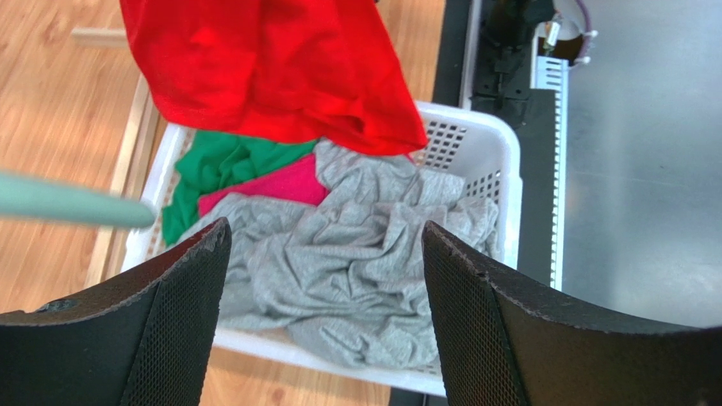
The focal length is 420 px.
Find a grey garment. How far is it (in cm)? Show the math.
Location: (326, 276)
Opposite edges: (303, 347), (366, 156)
Apparent size = sqrt((366 - 303)^2 + (347 - 156)^2) = 201 px
Real size ≈ 19.1 cm
Distance = focal length * real size / apparent size = 420 * 19.1 / 201 = 39.9 cm
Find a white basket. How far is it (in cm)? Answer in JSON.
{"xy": [471, 150], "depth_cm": 44.4}
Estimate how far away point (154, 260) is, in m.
0.105
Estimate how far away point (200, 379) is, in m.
0.117
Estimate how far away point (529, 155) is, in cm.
49.9
